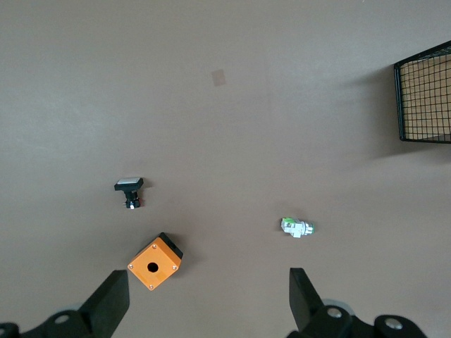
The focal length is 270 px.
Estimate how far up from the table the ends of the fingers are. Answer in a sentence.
I'd estimate 0.412 m.

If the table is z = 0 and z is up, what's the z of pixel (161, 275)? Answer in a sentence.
Its height is 0.069 m.

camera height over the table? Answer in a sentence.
The camera is at 0.564 m.

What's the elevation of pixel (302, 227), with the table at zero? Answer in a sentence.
Its height is 0.032 m.

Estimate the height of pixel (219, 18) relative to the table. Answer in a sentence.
Its height is 0.000 m.

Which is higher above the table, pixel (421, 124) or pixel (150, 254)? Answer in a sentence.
It's pixel (150, 254).

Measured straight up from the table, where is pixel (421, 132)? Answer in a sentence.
It's 0.016 m up.

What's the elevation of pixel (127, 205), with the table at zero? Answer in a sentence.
Its height is 0.017 m.

